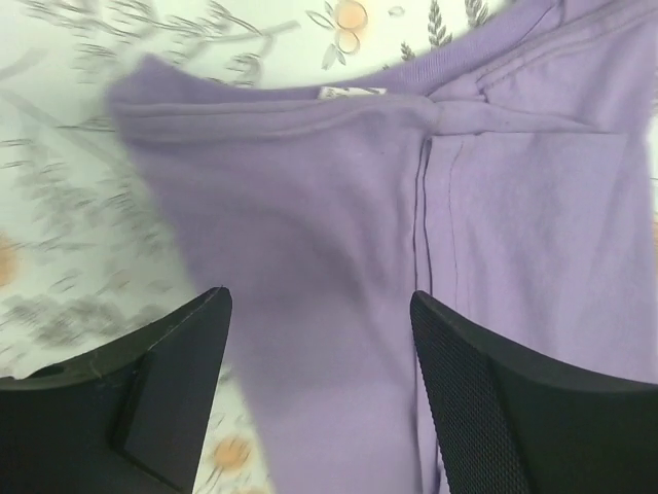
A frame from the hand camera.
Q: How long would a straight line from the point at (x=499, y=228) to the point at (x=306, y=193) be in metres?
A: Around 0.096 m.
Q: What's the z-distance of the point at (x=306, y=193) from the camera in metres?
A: The depth is 0.180 m.
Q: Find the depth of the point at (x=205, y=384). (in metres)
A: Close to 0.121 m.
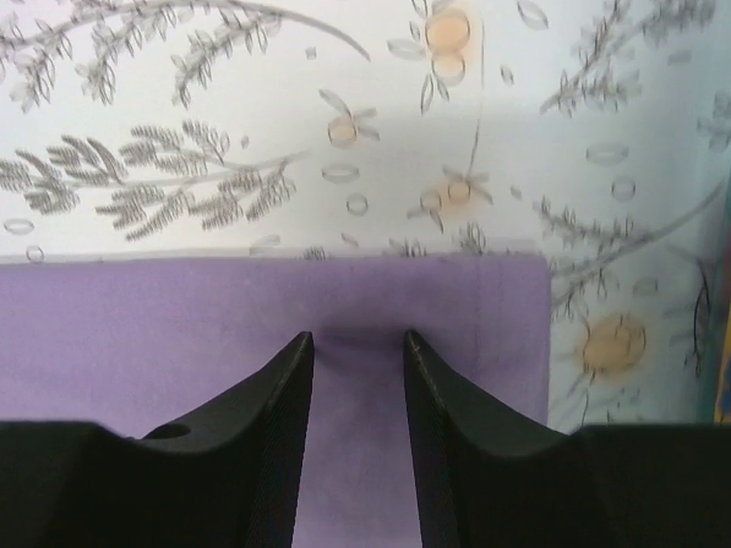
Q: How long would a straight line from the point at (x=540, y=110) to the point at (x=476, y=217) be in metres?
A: Around 0.036 m.
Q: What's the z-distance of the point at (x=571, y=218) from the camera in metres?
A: The depth is 0.145 m.
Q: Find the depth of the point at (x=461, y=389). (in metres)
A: Close to 0.096 m.
